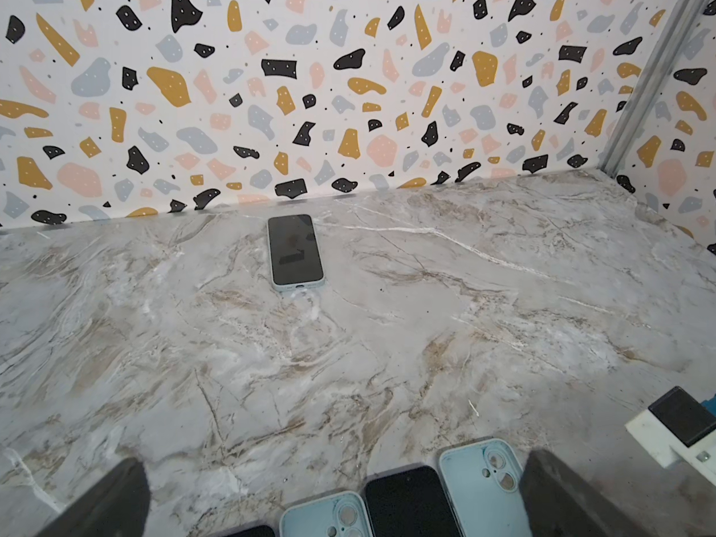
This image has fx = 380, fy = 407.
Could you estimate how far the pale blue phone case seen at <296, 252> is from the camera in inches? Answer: 21.9 inches
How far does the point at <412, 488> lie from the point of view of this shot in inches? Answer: 13.9 inches
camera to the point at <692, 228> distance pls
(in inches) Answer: 28.6 inches
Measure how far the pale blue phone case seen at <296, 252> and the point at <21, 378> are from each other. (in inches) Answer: 13.6 inches
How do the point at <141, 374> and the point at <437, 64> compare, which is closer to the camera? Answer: the point at <141, 374>
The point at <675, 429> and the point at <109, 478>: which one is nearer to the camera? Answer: the point at <109, 478>
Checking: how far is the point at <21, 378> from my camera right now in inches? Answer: 15.7 inches
